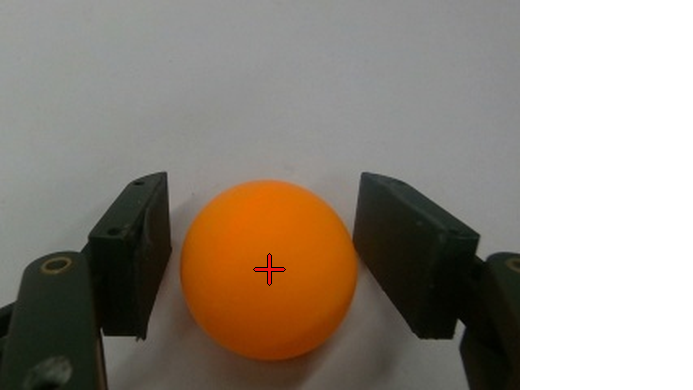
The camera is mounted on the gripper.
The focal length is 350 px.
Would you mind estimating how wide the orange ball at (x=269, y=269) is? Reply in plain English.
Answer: The true width of the orange ball at (x=269, y=269) is 3.8 centimetres.
